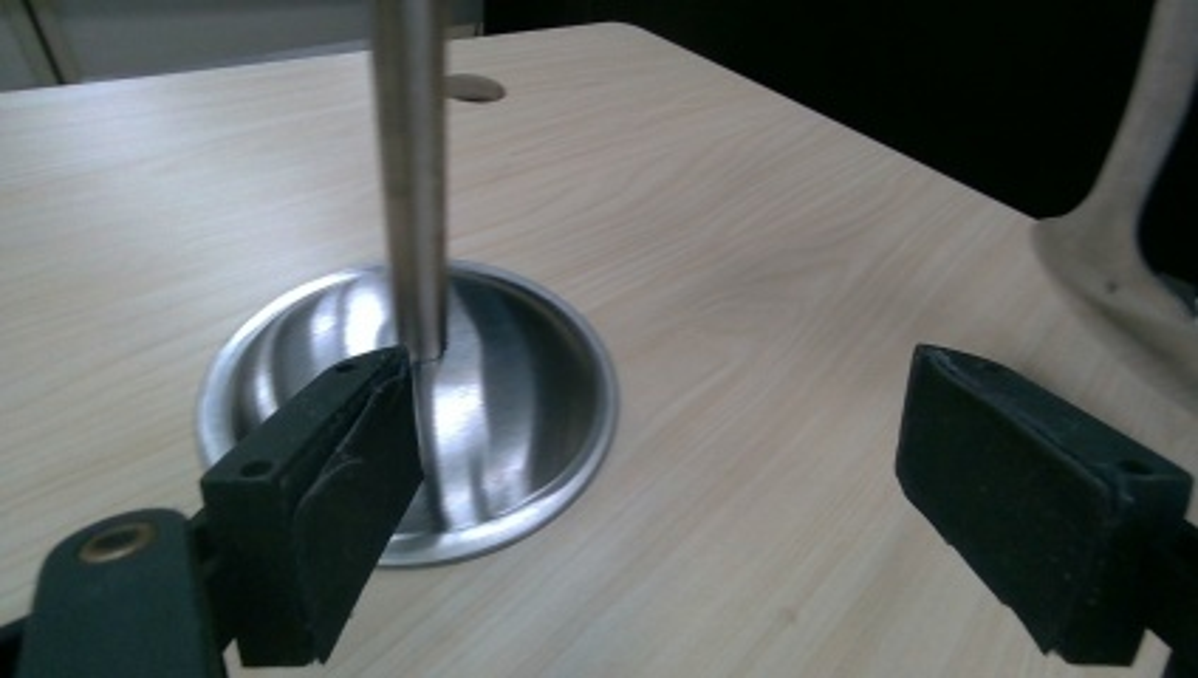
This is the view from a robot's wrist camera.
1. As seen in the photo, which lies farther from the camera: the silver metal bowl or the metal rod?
silver metal bowl
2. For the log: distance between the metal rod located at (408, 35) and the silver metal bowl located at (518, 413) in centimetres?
13.0
